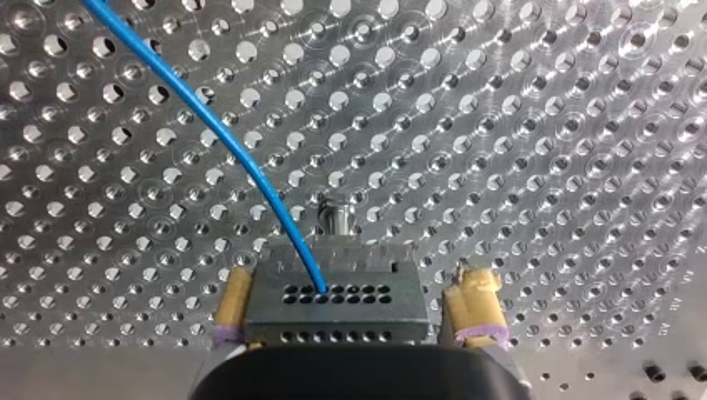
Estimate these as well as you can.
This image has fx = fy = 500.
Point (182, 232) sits 26.1cm from the camera.
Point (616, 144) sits 24.5cm from the camera.
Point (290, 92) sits 22.6cm from the camera.
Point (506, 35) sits 21.7cm from the camera.
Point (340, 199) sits 25.5cm from the camera.
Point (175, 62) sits 21.8cm from the camera.
